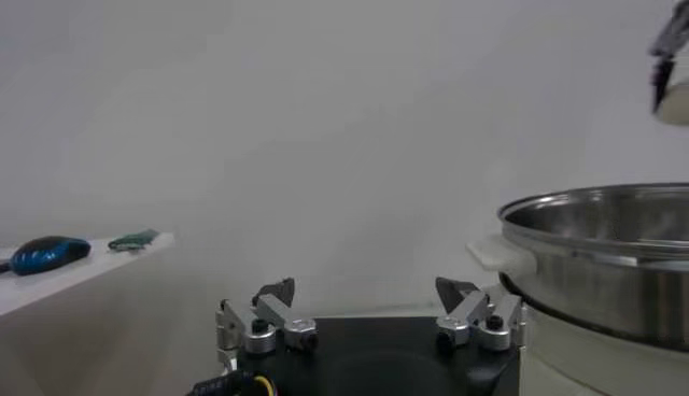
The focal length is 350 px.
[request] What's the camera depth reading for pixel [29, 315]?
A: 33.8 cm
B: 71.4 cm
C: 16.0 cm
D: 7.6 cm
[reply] B: 71.4 cm
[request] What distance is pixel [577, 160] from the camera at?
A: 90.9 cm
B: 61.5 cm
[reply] B: 61.5 cm
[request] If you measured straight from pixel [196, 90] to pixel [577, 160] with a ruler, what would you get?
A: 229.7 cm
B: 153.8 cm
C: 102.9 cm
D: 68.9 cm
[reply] D: 68.9 cm
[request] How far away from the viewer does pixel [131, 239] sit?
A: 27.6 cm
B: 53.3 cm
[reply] B: 53.3 cm
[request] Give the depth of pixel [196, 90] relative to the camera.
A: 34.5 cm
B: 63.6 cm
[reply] B: 63.6 cm
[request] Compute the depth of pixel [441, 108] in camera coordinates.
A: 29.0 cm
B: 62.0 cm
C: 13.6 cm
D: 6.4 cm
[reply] B: 62.0 cm
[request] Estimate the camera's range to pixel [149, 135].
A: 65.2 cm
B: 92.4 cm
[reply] A: 65.2 cm
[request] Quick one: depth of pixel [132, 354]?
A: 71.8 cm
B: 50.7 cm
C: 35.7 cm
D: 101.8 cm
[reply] A: 71.8 cm
